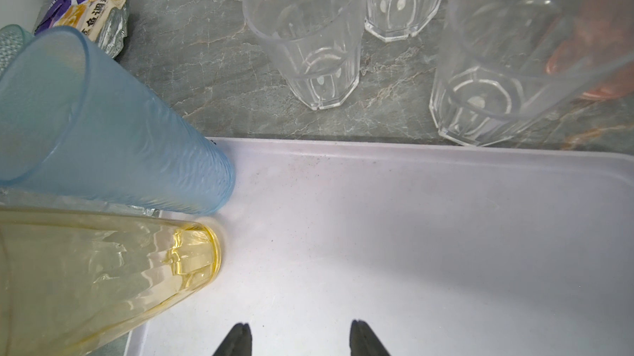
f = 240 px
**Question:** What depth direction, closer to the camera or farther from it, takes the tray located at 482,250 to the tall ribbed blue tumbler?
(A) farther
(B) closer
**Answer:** B

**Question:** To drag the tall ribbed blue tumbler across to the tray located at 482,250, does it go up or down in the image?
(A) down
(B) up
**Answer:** A

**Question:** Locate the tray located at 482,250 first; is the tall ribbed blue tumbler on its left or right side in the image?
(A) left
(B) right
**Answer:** A

